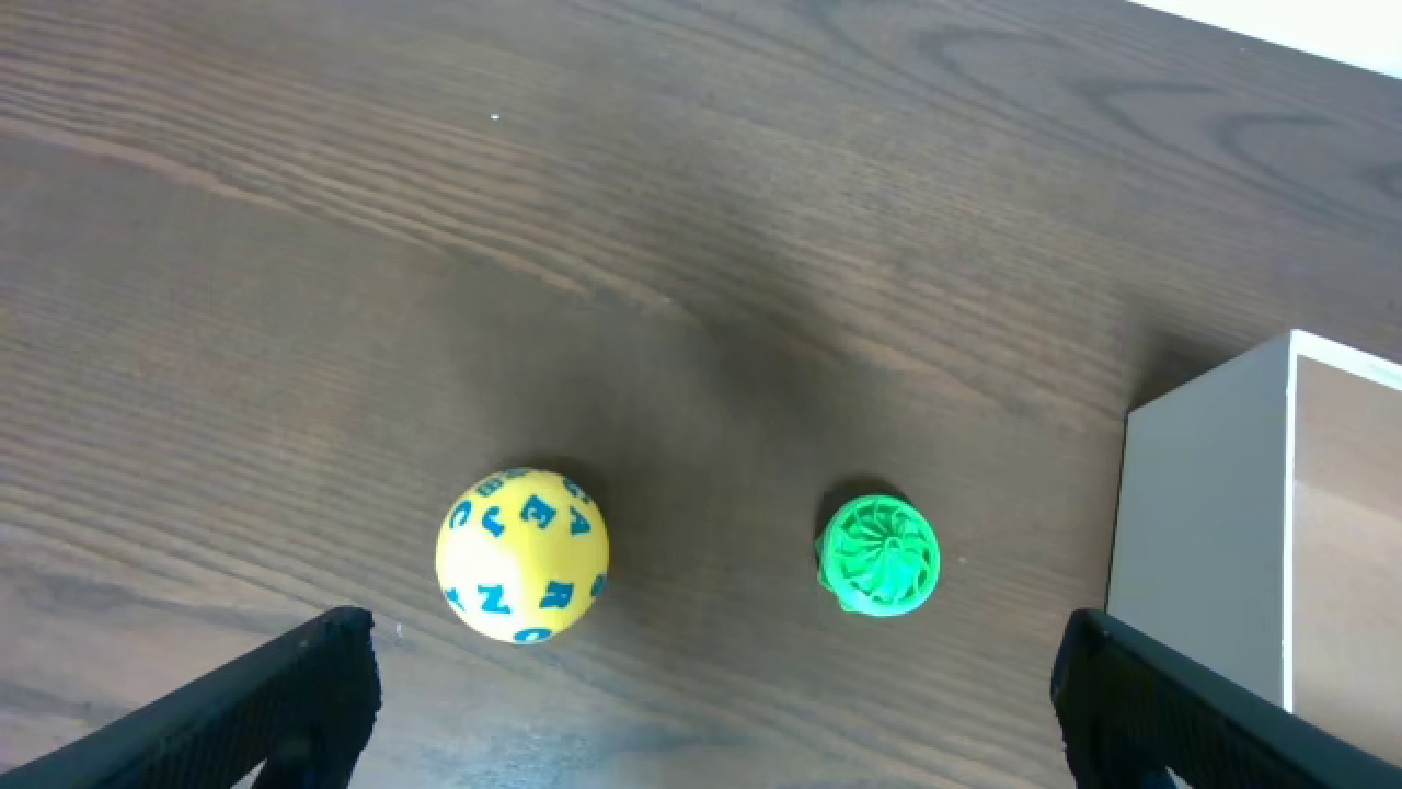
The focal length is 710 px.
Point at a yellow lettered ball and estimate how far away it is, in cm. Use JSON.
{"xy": [522, 538], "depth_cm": 25.3}
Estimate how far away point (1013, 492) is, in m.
0.354
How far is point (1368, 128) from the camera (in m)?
0.484
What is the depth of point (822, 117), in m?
0.429
